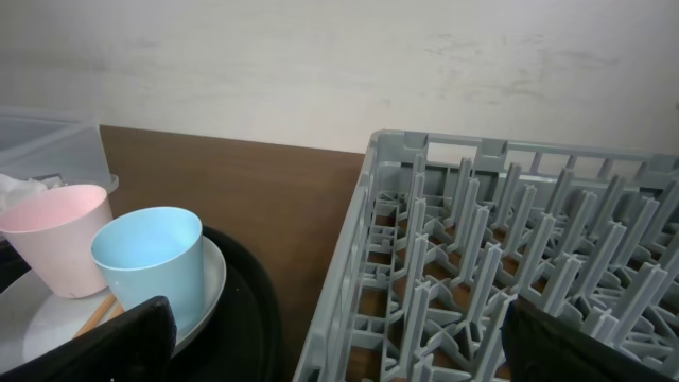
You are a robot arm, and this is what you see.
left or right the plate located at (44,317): left
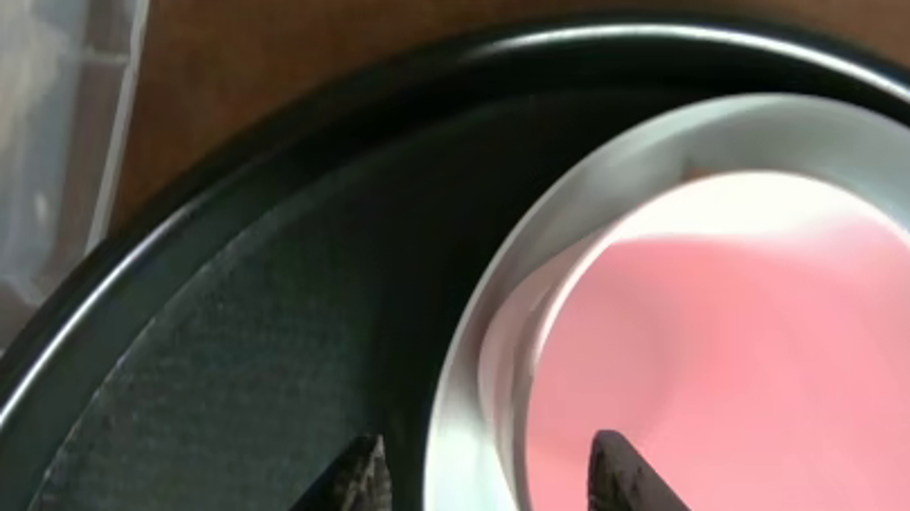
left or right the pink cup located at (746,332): right
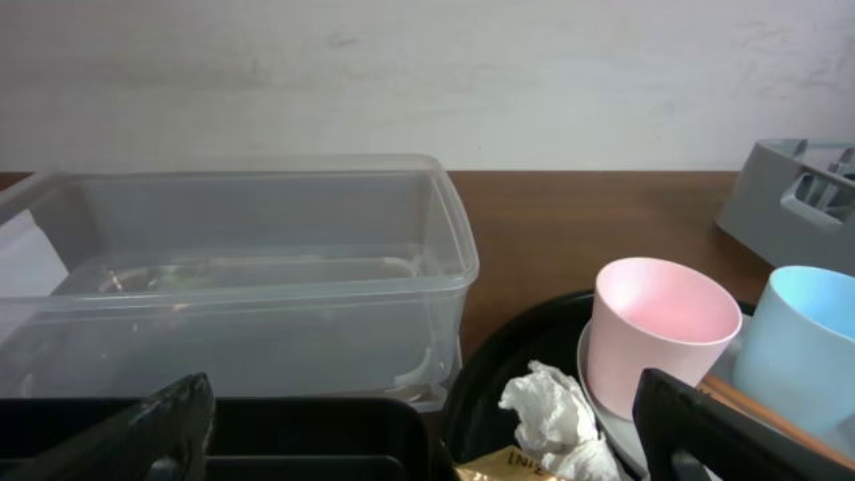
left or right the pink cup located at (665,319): right
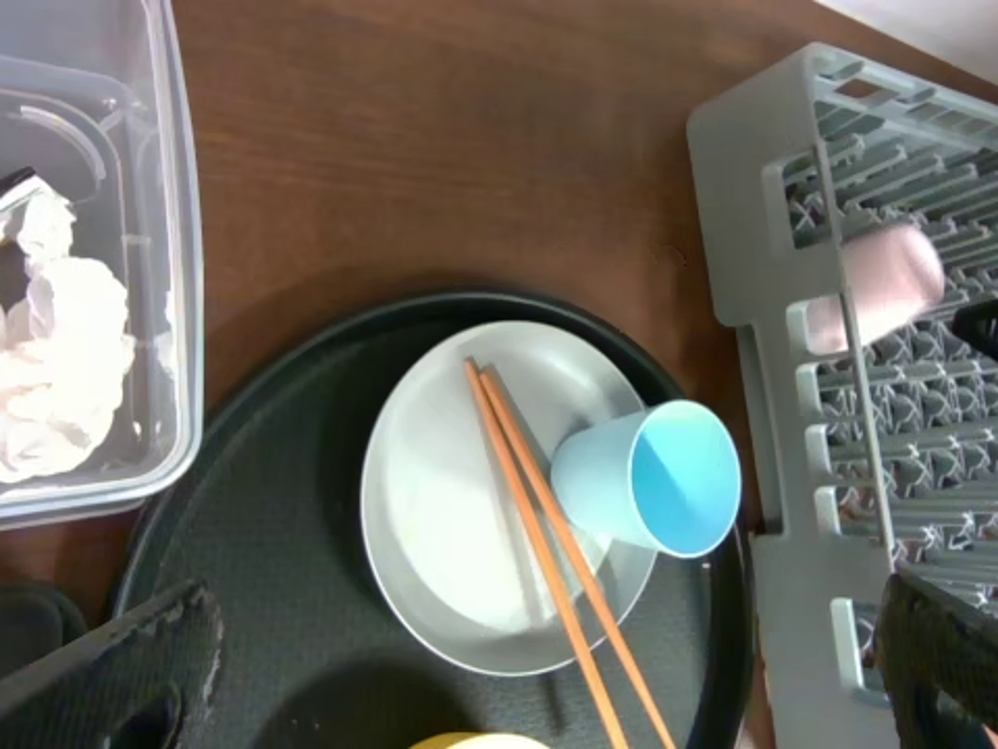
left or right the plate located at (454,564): left
